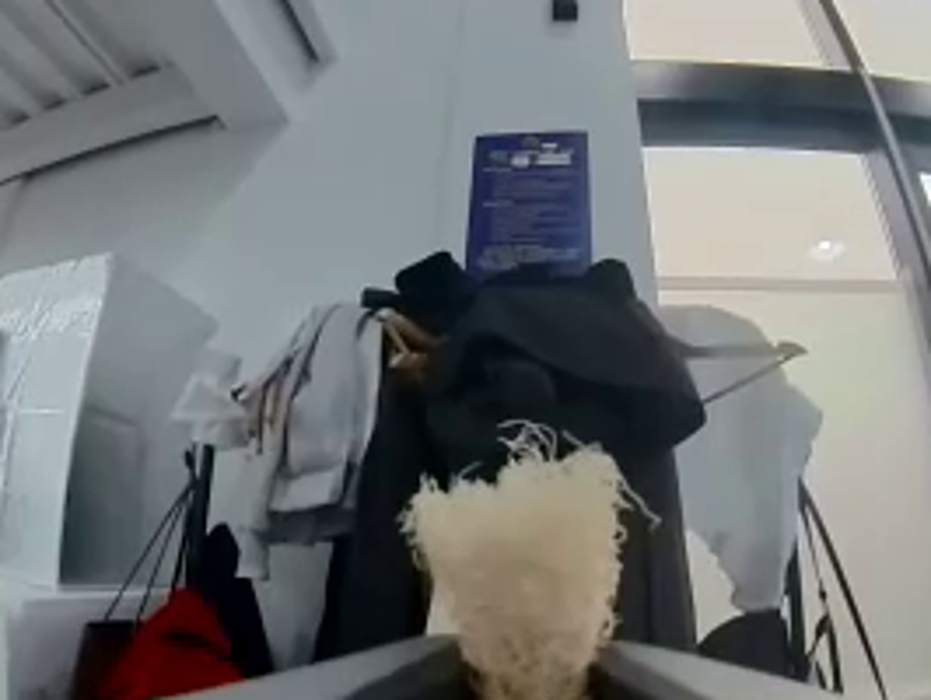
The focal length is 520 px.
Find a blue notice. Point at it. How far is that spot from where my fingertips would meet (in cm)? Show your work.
Where the fingertips would meet: at (512, 625), depth ≈ 10.7 cm
Blue notice: at (530, 197), depth ≈ 128.9 cm
Ahead = object depth - fingertip depth = 128.9 - 10.7 = 118.2 cm
Right of the fingertips ≈ -3.1 cm
Down from the fingertips ≈ -51.3 cm
Straight-line distance = √(ahead² + right² + down²) = √(118.2² + (-3.1)² + (-51.3)²) = 128.9 cm
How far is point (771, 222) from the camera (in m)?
1.698
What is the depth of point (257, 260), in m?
1.304
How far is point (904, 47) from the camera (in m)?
1.895
